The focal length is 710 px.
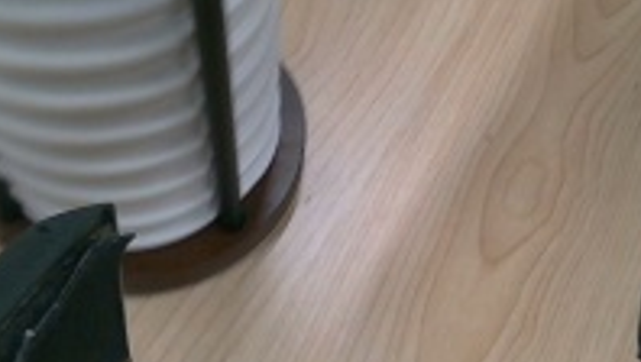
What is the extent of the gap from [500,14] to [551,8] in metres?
0.022

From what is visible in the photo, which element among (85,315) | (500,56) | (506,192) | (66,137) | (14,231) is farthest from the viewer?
(500,56)

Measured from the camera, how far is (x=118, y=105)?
0.487ft

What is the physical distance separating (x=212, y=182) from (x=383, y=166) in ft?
0.220

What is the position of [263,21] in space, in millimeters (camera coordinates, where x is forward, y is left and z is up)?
(165, 13, 37)

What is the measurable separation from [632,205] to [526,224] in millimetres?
38

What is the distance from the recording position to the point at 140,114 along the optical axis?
0.506 feet

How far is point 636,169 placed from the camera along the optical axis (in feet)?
0.793

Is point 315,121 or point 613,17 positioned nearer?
point 315,121

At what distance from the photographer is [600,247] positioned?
22.4cm

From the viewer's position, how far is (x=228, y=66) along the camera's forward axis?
0.146m

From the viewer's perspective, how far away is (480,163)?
0.781 ft

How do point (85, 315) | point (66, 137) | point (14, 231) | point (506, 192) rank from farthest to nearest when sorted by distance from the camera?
1. point (506, 192)
2. point (14, 231)
3. point (66, 137)
4. point (85, 315)

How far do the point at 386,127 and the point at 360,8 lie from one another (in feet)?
0.187

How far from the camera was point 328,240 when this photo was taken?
218 millimetres

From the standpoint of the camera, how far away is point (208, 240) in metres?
0.204

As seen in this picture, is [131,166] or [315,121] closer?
[131,166]

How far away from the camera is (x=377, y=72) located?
0.841ft

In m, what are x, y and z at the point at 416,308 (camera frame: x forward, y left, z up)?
(0.208, -0.028, -0.038)

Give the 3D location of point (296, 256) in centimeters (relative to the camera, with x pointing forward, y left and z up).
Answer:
(21.4, 0.7, -2.3)

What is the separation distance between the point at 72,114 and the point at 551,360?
14.7 centimetres

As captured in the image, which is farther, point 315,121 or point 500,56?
point 500,56

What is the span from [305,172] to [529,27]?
0.367 ft
